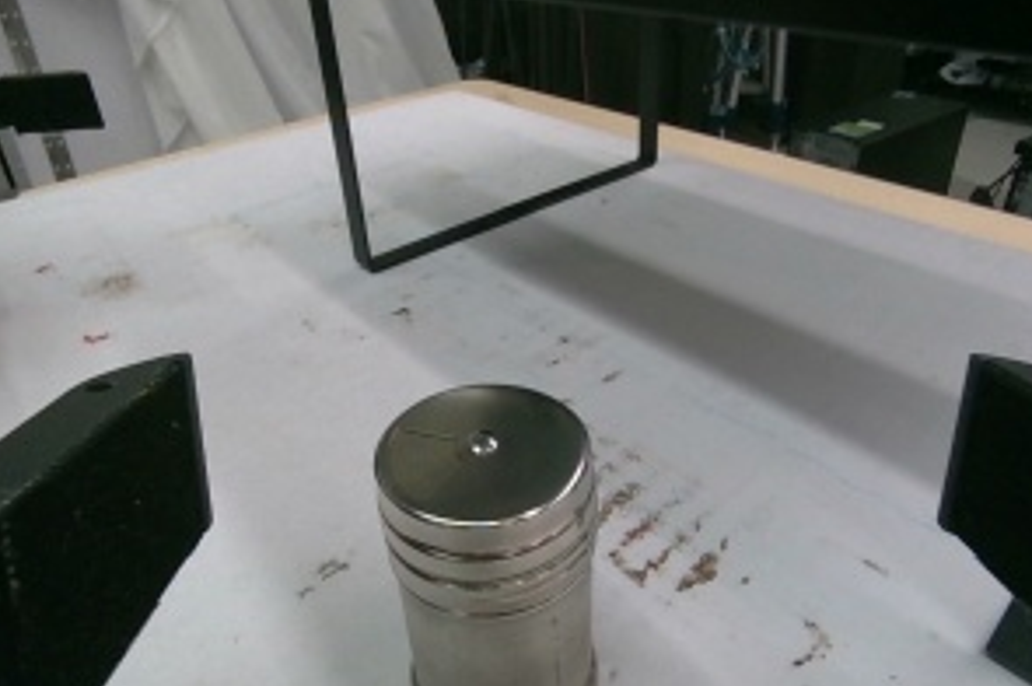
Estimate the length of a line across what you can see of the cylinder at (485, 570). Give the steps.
Actual size ~ 3.6 cm
Opposite edges: (393, 570), (589, 570)
Size in pixels = 589 - 393 = 196 px
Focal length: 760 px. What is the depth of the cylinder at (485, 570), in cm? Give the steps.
Depth = focal length * actual size / size in pixels = 760 * 3.6 / 196 = 14.0 cm
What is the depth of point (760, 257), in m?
0.369
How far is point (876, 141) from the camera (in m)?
1.475
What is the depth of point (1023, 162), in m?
1.363
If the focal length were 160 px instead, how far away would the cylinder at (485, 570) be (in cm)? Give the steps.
Depth = focal length * actual size / size in pixels = 160 * 3.6 / 196 = 2.9 cm
